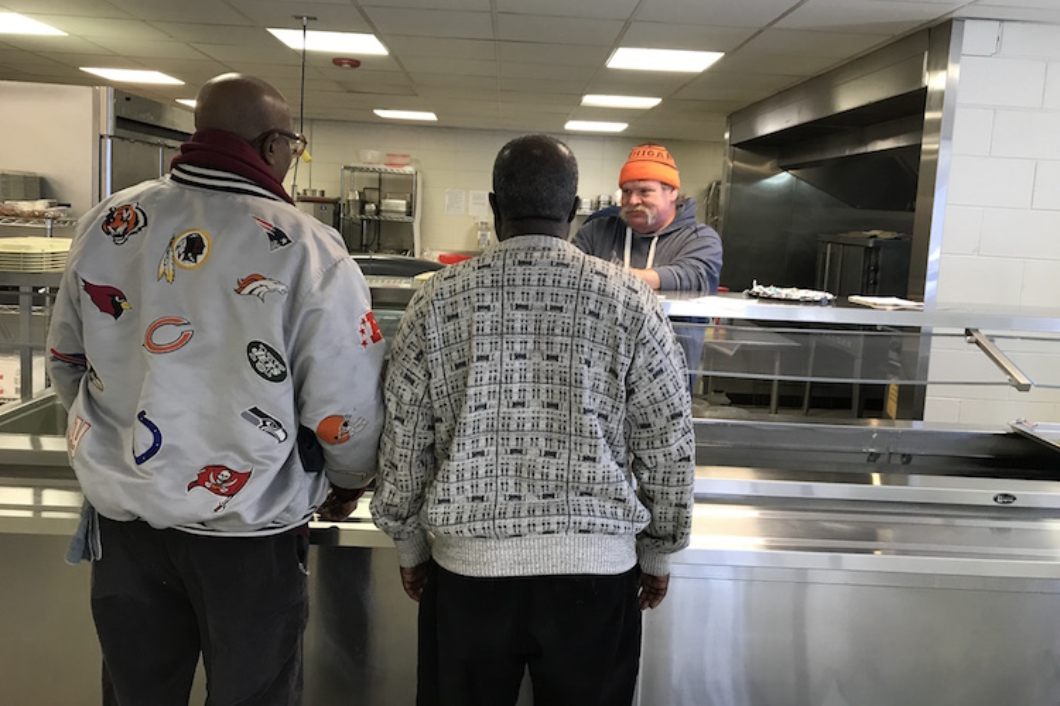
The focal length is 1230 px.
The depth of the gray patterned sweater at (536, 420) is 266 centimeters.
Of the maroon scarf at (229, 158) and the man in orange beanie at (656, 228), nearest the camera position is the maroon scarf.
From the lens, the gray hooded sweatshirt at (670, 249) is about 413 centimeters away.
As the crow flies, the gray hooded sweatshirt at (670, 249) to the man in orange beanie at (656, 228) is 9 centimeters.
From the camera, the surface at (79, 194) is more distant than the surface at (509, 545) by 219 centimeters.
